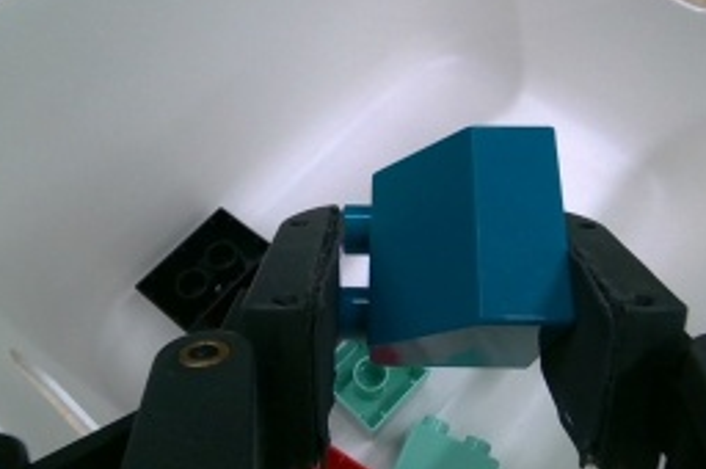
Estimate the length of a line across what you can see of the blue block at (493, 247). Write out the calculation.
Real size ≈ 3.3 cm
Edge pixels: (372, 257), (567, 241)
Size in the image = √((567 − 372)² + (257 − 241)²) = 196 px
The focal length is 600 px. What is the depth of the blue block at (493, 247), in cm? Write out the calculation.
Distance from the camera = focal length × real size ÷ size in the image = 600 × 3.3 ÷ 196 = 10.1 cm
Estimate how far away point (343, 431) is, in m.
0.233
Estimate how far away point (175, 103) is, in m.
0.211
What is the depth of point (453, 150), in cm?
9.7
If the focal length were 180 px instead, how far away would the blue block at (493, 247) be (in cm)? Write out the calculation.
Distance from the camera = focal length × real size ÷ size in the image = 180 × 3.3 ÷ 196 = 3.0 cm
